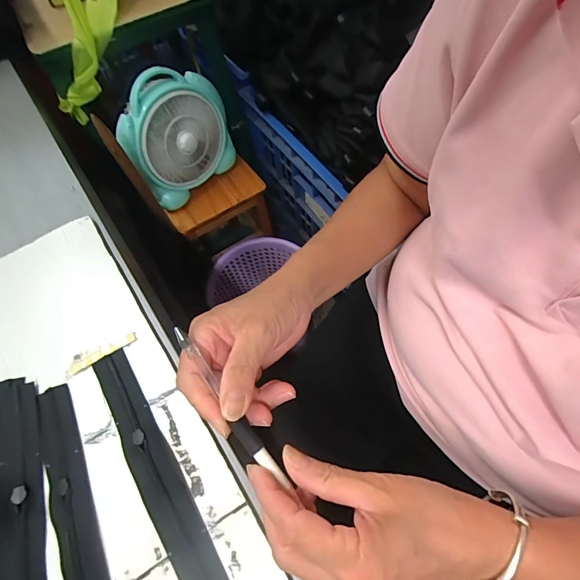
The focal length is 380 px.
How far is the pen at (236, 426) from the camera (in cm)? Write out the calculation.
Edges: (174, 327), (285, 487)
True size across the line of sight ≈ 13.2 cm
Size in the image = sqrt((285 - 174)^2 + (487 - 327)^2) = 195 px
Distance from the camera = focal length * true size / size in the image = 380 * 13.2 / 195 = 25.7 cm
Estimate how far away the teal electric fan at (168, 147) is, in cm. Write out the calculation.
Edges: (138, 75), (209, 179)
True size across the line of sight ≈ 26.2 cm
Size in the image = sqrt((209 - 138)^2 + (179 - 75)^2) = 126 px
Distance from the camera = focal length * true size / size in the image = 380 * 26.2 / 126 = 79.0 cm
